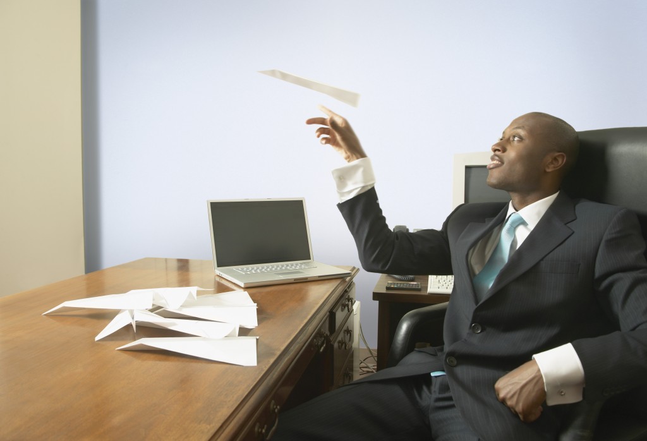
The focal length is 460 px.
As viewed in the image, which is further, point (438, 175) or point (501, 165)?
point (438, 175)

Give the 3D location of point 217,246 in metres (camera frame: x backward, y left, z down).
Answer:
(-1.71, 0.40, 0.10)

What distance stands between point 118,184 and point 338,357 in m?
2.11

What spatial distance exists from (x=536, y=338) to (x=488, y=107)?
163 cm

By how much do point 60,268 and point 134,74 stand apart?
133 centimetres

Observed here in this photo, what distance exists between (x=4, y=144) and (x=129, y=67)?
0.87 meters

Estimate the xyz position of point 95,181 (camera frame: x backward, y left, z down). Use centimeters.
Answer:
(-307, 153, -26)

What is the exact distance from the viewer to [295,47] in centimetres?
266

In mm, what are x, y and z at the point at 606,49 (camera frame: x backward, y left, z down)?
(-2293, -1415, -855)

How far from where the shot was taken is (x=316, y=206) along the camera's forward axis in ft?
8.87

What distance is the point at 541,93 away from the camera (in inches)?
93.6

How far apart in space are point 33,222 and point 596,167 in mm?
2883

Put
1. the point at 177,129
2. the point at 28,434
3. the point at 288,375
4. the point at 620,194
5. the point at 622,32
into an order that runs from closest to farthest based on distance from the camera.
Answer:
the point at 28,434
the point at 288,375
the point at 620,194
the point at 622,32
the point at 177,129

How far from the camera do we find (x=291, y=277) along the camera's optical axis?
158 centimetres

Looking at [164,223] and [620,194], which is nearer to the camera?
[620,194]

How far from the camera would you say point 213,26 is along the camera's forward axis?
2.77m

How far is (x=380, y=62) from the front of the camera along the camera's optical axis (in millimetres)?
2553

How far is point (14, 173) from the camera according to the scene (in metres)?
2.60

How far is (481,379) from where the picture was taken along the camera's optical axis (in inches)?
44.5

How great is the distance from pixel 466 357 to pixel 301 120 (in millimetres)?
1846

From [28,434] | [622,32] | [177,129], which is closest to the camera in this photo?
[28,434]

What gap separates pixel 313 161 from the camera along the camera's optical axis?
2.70 metres
